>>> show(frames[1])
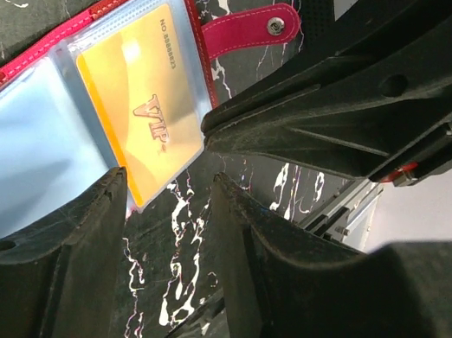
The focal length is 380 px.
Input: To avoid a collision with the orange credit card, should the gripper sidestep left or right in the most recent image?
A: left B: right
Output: B
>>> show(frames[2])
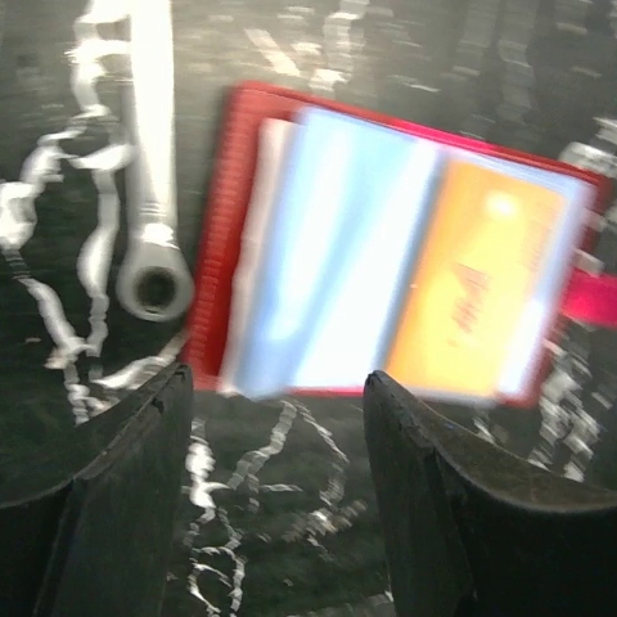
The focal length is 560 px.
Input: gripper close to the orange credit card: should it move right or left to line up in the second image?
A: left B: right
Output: B
